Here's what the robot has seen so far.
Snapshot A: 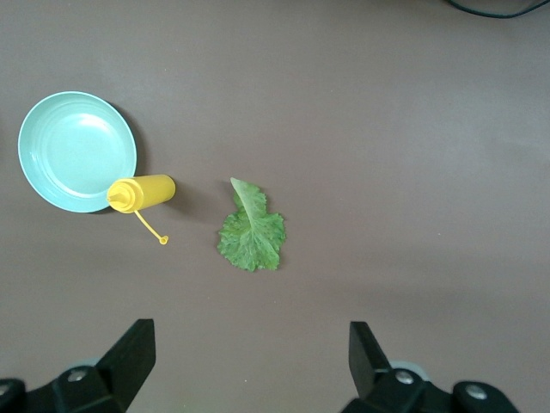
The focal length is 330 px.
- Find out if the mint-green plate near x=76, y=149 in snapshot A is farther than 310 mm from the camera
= yep
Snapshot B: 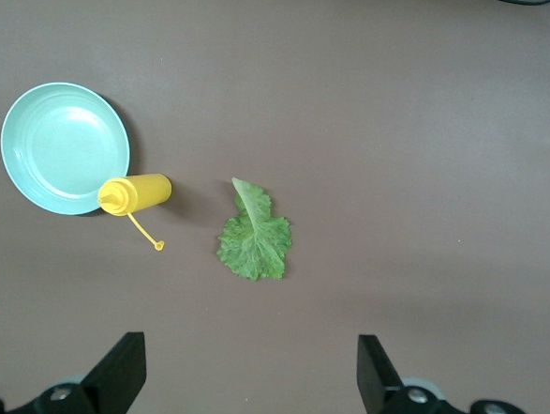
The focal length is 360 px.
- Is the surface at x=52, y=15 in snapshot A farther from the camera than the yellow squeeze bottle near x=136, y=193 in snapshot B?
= yep
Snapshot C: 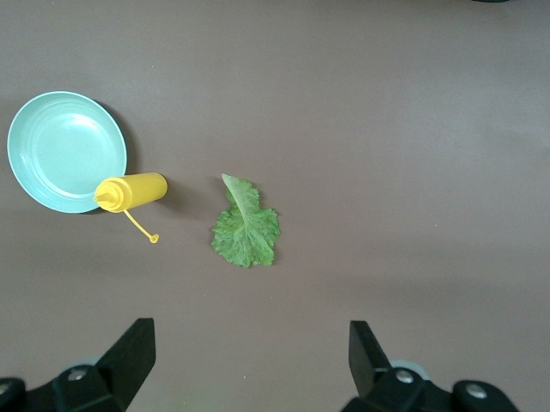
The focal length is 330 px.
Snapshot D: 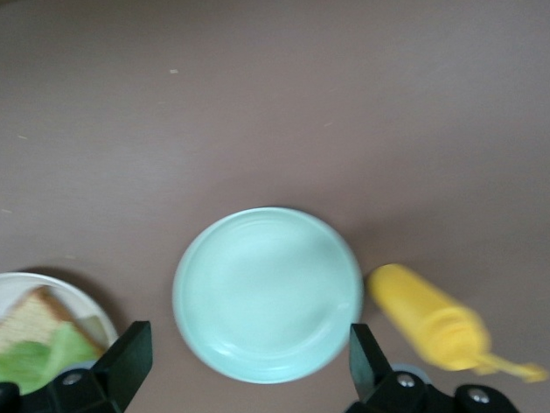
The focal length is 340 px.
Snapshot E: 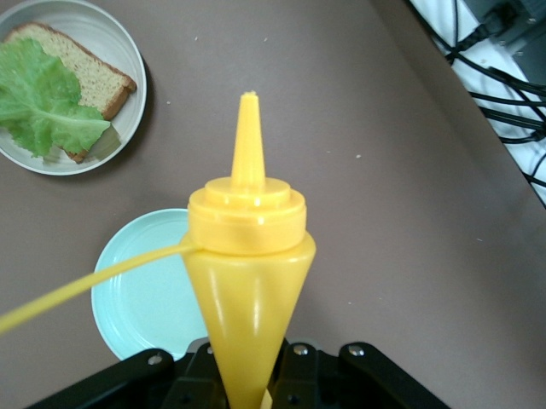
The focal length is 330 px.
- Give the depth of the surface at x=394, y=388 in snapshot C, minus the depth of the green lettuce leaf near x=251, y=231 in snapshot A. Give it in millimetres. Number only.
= -466
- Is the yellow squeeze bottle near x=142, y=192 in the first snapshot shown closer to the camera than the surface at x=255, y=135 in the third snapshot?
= yep
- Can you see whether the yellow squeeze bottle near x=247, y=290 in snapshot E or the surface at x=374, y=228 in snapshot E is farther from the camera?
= surface at x=374, y=228 in snapshot E
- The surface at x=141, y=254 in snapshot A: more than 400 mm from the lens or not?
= yep
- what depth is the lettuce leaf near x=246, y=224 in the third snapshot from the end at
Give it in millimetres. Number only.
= 557
